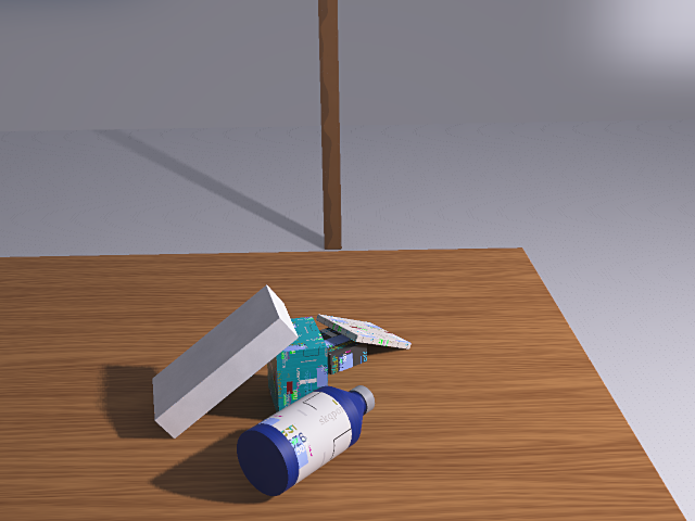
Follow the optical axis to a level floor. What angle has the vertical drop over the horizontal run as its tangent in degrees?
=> 20
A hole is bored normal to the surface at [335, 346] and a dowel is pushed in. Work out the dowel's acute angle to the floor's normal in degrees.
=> 1
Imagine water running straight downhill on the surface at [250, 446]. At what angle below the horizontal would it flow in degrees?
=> 90
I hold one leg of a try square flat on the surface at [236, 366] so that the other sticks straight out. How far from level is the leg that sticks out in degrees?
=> 0
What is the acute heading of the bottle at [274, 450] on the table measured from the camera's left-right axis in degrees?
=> 51
